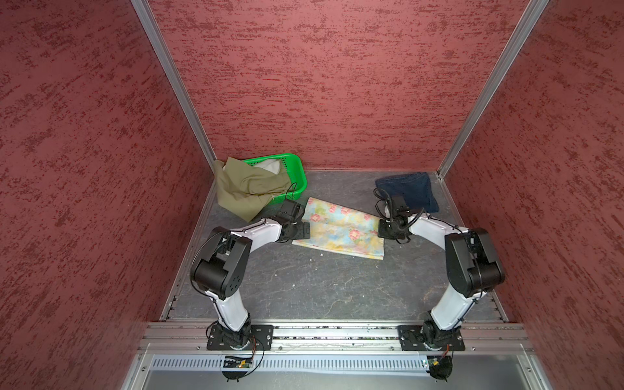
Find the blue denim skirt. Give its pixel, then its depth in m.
(419, 191), 1.110 m
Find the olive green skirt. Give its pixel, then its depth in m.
(244, 189), 1.141 m
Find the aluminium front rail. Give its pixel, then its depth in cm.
(291, 337), 76.6 cm
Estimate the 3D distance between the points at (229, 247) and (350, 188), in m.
0.745
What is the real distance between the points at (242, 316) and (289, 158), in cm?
74.2
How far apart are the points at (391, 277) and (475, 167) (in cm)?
60.7
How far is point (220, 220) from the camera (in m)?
1.061
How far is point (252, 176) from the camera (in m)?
1.162
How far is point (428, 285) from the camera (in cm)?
86.8
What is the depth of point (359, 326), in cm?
78.5
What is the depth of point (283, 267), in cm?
90.7
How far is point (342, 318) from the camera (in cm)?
79.6
